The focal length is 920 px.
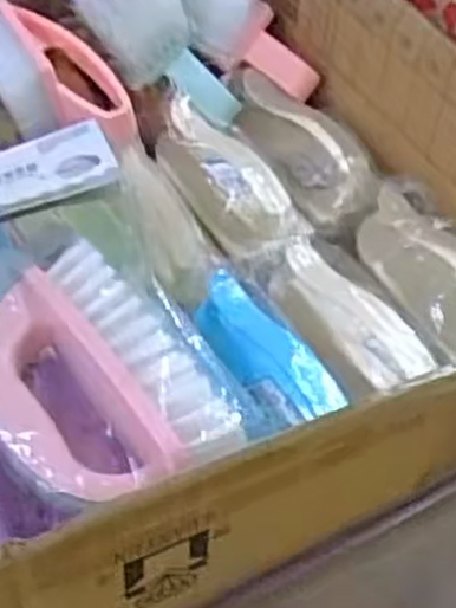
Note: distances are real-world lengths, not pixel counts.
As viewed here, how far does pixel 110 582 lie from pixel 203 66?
0.400 meters

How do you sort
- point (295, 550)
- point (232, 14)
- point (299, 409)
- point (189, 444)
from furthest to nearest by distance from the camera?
point (232, 14) → point (299, 409) → point (295, 550) → point (189, 444)

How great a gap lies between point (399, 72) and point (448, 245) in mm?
120

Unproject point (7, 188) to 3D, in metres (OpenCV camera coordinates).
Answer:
(-0.115, -0.058, 0.502)

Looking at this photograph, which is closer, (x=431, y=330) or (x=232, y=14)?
(x=431, y=330)

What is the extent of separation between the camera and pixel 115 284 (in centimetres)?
44.6

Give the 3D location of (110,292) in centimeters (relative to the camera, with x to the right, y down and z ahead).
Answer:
(-5.5, -0.4, 43.9)

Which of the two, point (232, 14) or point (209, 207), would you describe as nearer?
point (209, 207)

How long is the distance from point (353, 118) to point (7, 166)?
25.0 cm

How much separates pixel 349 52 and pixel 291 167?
0.080m

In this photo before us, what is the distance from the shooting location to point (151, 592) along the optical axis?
1.329 feet

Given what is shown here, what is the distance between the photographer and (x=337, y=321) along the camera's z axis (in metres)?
0.532

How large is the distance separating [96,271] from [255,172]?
0.601ft

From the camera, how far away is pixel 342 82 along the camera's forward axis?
65.0cm

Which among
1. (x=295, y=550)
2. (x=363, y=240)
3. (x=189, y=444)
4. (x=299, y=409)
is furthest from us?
(x=363, y=240)

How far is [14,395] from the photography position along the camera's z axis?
0.418m

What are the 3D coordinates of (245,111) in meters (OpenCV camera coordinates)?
(0.012, -0.128, 0.658)

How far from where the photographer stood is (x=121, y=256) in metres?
0.573

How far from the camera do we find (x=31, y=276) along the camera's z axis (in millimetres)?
456

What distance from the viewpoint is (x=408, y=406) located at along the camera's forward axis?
0.402 m

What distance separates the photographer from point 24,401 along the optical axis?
41.7cm

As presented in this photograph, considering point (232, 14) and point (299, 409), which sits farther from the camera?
point (232, 14)

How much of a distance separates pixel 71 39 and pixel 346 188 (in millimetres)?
223
